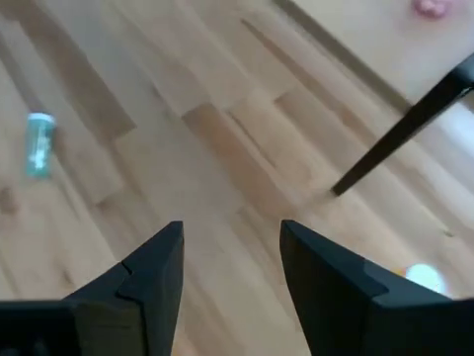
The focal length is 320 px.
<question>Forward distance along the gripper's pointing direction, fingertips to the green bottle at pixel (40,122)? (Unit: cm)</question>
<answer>23.3 centimetres</answer>
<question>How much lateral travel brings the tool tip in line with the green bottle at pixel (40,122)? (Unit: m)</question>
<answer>0.183 metres left</answer>
